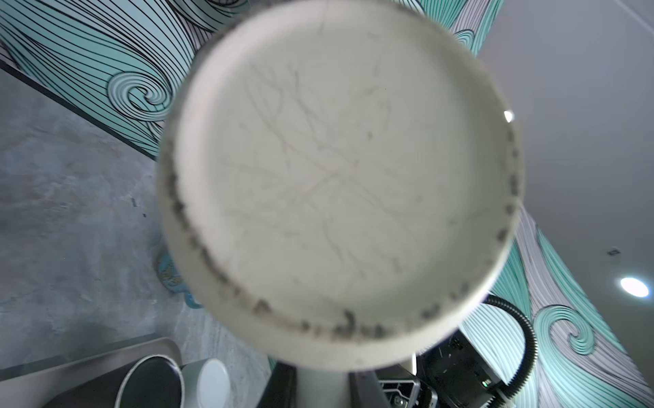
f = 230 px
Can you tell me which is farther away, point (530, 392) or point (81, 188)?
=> point (530, 392)
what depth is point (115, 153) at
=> 431 millimetres
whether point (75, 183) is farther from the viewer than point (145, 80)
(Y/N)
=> N
